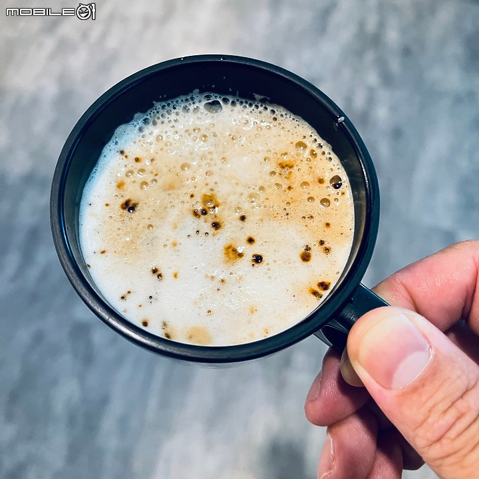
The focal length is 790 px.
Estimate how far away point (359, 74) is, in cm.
31.0
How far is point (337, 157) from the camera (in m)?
0.226
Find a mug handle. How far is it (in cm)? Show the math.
Location: (348, 317)
Edges: (325, 342), (372, 292)
Span in pixels = √((372 − 325)² + (342 − 292)²) = 69 px
Actual span ≈ 1.7 cm
Distance = focal length × actual span / span in pixels = 790 × 1.7 / 69 = 19.5 cm
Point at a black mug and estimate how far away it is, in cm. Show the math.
Location: (244, 87)
Edges: (76, 124), (385, 303)
Span in pixels = √((385 − 76)² + (303 − 124)²) = 357 px
Actual span ≈ 9.6 cm
Distance = focal length × actual span / span in pixels = 790 × 9.6 / 357 = 21.2 cm
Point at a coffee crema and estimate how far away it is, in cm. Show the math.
Location: (215, 220)
Edges: (80, 228), (353, 212)
Span in pixels = √((353 − 80)² + (228 − 212)²) = 273 px
Actual span ≈ 7.6 cm
Distance = focal length × actual span / span in pixels = 790 × 7.6 / 273 = 22.0 cm
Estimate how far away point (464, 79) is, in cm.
31.5
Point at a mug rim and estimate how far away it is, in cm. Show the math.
Location: (212, 350)
Edges: (50, 211), (372, 249)
Span in pixels = √((372 − 50)² + (249 − 211)²) = 324 px
Actual span ≈ 8.1 cm
Distance = focal length × actual span / span in pixels = 790 × 8.1 / 324 = 19.8 cm
